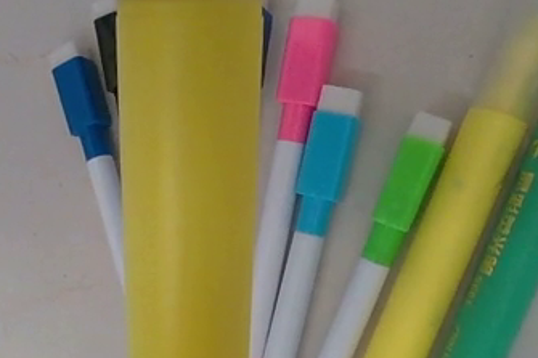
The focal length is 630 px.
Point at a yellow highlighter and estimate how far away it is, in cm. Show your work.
Location: (489, 140)
Edges: (432, 195), (486, 219)
Size in pixels = sqrt((486 - 432)**2 + (219 - 195)**2) = 59 px
Actual size ~ 1.5 cm
Depth = focal length * actual size / size in pixels = 630 * 1.5 / 59 = 16.0 cm
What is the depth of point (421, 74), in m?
0.175
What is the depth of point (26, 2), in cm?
23.3
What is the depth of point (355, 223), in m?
0.184
